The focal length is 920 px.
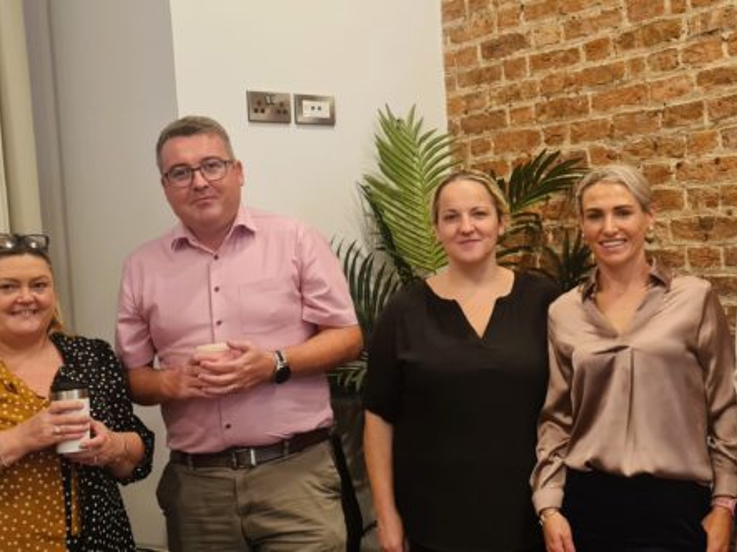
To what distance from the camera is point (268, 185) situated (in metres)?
3.15

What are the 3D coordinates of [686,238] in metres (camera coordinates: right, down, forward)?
(1.02, -0.12, 2.87)

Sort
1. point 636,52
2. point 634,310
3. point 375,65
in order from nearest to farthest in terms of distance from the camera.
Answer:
point 634,310, point 636,52, point 375,65

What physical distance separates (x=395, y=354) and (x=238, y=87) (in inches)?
51.1

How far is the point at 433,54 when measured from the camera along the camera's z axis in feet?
12.1

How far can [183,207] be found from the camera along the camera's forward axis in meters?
2.30

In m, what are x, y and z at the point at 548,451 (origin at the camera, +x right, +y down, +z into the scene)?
(0.40, 0.39, 2.02)

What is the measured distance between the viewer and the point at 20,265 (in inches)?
81.7

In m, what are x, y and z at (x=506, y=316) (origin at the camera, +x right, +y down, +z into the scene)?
(0.32, 0.09, 2.12)

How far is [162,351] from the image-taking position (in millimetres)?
2380

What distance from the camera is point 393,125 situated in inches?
133

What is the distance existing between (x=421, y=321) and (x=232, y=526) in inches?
27.1

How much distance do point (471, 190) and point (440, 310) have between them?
291 mm

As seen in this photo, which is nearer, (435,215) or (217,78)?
(435,215)

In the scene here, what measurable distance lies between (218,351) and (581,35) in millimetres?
1767

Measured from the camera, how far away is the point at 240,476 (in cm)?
227

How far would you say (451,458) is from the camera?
6.82 feet

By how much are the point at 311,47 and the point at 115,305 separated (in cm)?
113

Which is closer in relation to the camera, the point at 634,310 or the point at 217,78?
the point at 634,310

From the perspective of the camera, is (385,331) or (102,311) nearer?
(385,331)

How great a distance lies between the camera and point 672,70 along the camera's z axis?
2847 millimetres

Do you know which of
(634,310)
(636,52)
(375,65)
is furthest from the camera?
(375,65)

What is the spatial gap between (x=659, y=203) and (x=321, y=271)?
124 centimetres
